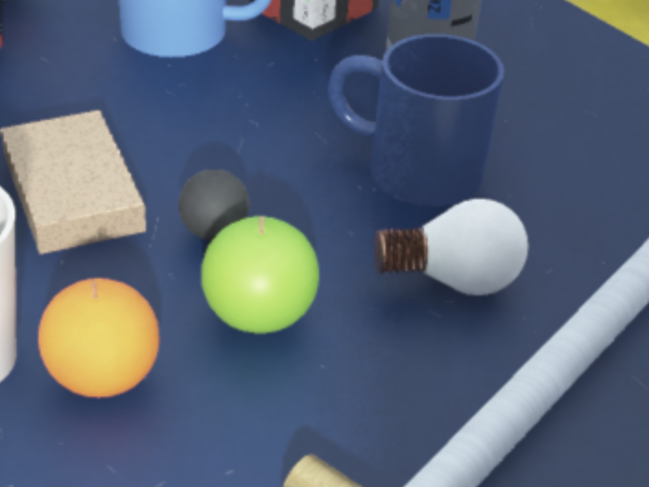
<question>what is distance of the spot at pixel x=82, y=135 to the camera
Measure in centimetres.</question>
<answer>Approx. 74.3 centimetres.</answer>
<question>Tell me how far into the scene the spot at pixel x=598, y=307 sits, measured from the camera. Measure in centimetres.</question>
<answer>Approx. 64.3 centimetres.</answer>
<question>How much more depth does the spot at pixel x=139, y=30 have than the spot at pixel x=539, y=419 (centimetres)?</question>
<answer>Approx. 25.6 centimetres.</answer>
<question>which is nearer, the spot at pixel x=102, y=104 or the ball at x=212, y=203</question>
<answer>The ball at x=212, y=203.</answer>
<question>Range to the spot at pixel x=552, y=347 (centimetres)?</question>
<answer>Approx. 61.8 centimetres.</answer>
